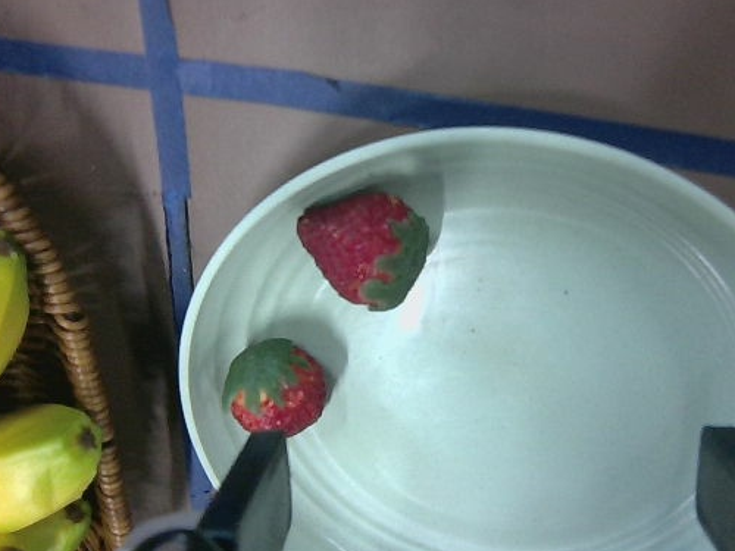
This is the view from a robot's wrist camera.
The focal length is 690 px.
Which sits closer to the camera, the strawberry near (366, 240) or the plate, in this frame?
strawberry
Tell me the width of the strawberry near (366, 240) in the real world. (in cm)
3.2
